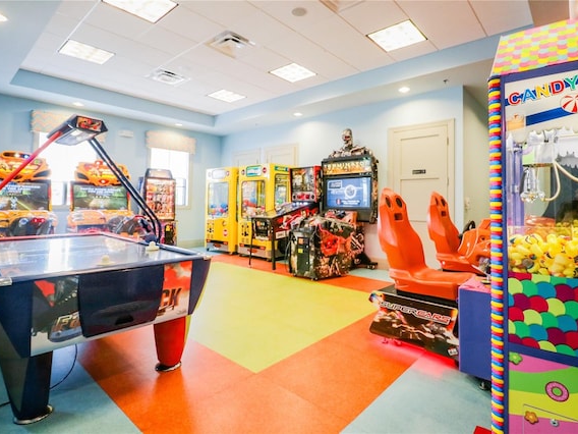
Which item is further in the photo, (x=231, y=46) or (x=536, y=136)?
(x=231, y=46)

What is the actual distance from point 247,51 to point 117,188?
3914 mm

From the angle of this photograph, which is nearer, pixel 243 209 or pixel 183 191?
pixel 243 209

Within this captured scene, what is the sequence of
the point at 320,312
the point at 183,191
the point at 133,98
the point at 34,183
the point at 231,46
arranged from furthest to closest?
the point at 183,191
the point at 133,98
the point at 34,183
the point at 231,46
the point at 320,312

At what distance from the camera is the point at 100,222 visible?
5917mm

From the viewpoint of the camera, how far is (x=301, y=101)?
251 inches

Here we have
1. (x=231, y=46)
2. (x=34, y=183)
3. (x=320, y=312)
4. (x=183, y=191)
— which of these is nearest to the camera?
(x=320, y=312)

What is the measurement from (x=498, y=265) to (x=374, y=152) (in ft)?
17.1

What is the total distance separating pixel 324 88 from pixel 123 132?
4732 millimetres

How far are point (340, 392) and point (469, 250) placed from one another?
7.95ft

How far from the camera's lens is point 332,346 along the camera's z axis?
8.23 ft

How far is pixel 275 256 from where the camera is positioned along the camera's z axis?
20.1 feet

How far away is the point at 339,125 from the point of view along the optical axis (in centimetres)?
663

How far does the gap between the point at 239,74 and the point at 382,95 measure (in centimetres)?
256

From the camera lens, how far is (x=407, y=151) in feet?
18.4

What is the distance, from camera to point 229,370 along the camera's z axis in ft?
7.06

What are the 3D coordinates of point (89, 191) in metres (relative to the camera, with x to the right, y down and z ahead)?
(-3.86, -0.50, 6.25)

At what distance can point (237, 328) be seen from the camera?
114 inches

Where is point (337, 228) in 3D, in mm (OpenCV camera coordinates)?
(766, 186, 5011)

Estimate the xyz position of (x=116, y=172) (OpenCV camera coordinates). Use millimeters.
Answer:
(-1317, -338, 2471)

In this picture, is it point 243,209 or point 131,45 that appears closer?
point 131,45

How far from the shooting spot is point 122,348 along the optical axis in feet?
8.19

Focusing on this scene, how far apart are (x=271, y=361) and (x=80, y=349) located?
1478 millimetres
